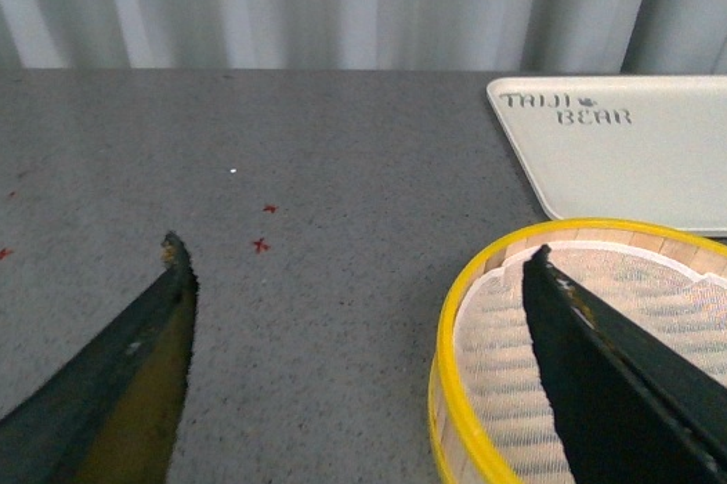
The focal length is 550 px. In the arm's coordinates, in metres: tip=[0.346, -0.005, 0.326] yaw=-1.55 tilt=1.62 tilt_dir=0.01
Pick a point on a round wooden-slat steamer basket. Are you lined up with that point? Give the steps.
Round wooden-slat steamer basket: at (677, 284)
Spot straight below the gripper: below the picture
Offset right in the picture: about 0.220 m
Offset up in the picture: about 0.194 m
Picture right, in the arm's axes = (cos(yaw), sin(yaw)) = (cos(-1.55), sin(-1.55)) = (0.021, -1.000)
Picture up, in the arm's axes = (-sin(yaw), cos(yaw)) = (1.000, 0.021)
Move = offset right * picture right + offset up * picture up = 0.220 * (0.021, -1.000) + 0.194 * (1.000, 0.021) = (0.199, -0.216) m
New position = tip + move = (0.346, -0.005) + (0.199, -0.216) = (0.545, -0.221) m
Length of the move = sqrt(0.199^2 + (-0.216)^2) = 0.294 m
Lined up (within 0.02 m)? 0.294 >= 0.02, so no
